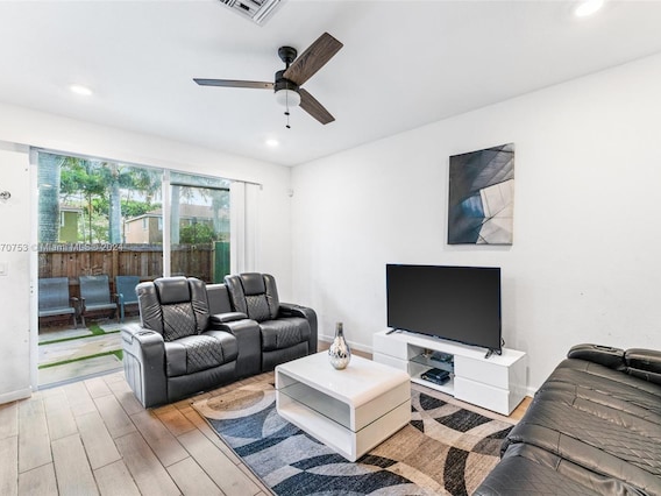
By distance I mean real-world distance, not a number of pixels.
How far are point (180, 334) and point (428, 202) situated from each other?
283cm

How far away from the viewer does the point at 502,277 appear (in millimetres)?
2878

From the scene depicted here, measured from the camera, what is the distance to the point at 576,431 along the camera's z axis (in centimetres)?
132

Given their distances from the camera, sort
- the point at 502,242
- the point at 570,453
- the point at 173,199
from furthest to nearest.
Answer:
the point at 173,199
the point at 502,242
the point at 570,453

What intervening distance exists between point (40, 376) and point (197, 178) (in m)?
2.63

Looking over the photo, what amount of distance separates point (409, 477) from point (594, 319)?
1.82 m

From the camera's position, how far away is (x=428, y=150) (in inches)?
134

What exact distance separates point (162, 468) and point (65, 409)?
1.41 metres

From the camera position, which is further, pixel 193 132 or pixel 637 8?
pixel 193 132

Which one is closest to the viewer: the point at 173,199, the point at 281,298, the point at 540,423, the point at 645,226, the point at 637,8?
the point at 540,423

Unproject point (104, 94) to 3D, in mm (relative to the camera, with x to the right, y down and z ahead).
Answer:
(-1896, -1287, 2850)

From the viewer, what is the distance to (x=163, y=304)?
328 cm

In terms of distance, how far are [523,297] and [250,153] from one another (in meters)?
3.70

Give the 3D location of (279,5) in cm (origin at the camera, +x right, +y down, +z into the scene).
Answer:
(-26, -126, 172)

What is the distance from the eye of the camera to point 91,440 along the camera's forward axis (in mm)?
2317

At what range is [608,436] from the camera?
1.29 metres

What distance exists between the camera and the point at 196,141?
4.06 meters

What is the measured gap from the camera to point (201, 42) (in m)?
2.12

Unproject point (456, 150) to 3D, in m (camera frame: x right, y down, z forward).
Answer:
(1.26, -0.96, 3.17)

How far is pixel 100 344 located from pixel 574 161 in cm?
519

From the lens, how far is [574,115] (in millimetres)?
2461

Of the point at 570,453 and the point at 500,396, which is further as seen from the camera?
the point at 500,396

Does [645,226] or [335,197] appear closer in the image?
[645,226]
